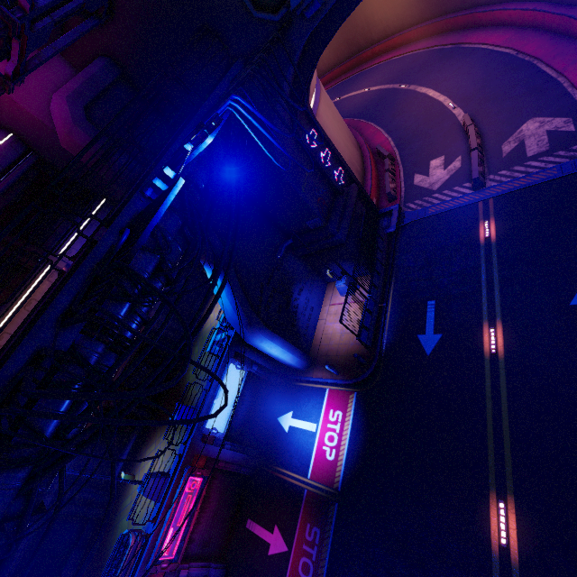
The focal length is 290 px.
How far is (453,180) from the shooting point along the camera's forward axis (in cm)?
1814

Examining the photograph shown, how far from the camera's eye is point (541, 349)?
424 inches

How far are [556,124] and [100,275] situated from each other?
72.9ft

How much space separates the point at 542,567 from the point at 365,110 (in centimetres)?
3706

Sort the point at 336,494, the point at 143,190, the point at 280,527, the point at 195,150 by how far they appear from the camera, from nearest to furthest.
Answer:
the point at 195,150 < the point at 143,190 < the point at 336,494 < the point at 280,527

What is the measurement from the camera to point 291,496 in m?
14.1

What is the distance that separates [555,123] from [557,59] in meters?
6.07

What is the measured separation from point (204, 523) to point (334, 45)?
55744 mm

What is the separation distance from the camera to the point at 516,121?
687 inches

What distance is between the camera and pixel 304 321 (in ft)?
59.4

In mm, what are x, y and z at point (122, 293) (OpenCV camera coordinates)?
(-4191, 125, 7270)

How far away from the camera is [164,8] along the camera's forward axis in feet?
31.4

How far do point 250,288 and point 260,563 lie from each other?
1287 centimetres

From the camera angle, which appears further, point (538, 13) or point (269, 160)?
point (538, 13)

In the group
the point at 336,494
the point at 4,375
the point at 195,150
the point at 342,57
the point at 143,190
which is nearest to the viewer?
the point at 4,375

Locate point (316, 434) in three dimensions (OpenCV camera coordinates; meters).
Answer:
(1.47, 7.55, 14.96)

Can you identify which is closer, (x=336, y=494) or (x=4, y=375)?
(x=4, y=375)

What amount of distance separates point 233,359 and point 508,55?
28.9 m

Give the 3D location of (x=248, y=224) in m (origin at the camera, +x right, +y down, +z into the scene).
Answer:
(-2.21, -3.51, 15.92)

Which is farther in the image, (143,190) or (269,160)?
(269,160)

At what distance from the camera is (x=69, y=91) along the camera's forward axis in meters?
10.4

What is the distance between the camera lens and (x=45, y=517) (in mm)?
14297

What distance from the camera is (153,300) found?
7414 millimetres
